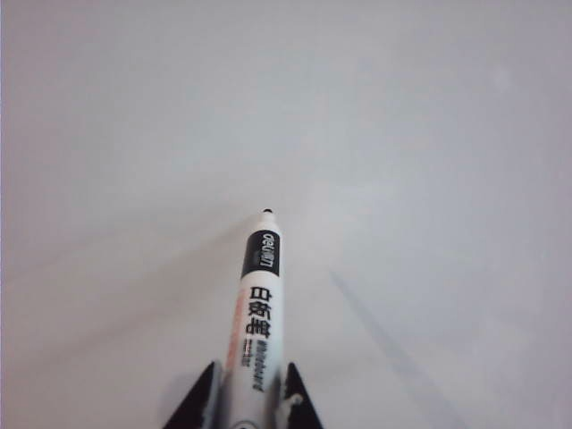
Can you estimate how far the spot at [297, 140] is from the spot at [233, 407], in cm?
=> ~13.7 centimetres
Distance of the spot at [154, 46] from the lens, in cm?
=> ~21.4 centimetres
The spot at [29, 35] — depth, in cm?
=> ~24.1 centimetres
distance from camera to the spot at [117, 15], in cm?
=> ~21.7 centimetres
Depth of the spot at [278, 18] from the viewer, in cm?
=> ~20.1 centimetres
Need depth of the spot at [233, 407] from the camera. I need it in cm.
=> ~9.1 centimetres
What's the camera depth reading for the spot at [197, 209], in cm?
=> ~22.6 centimetres
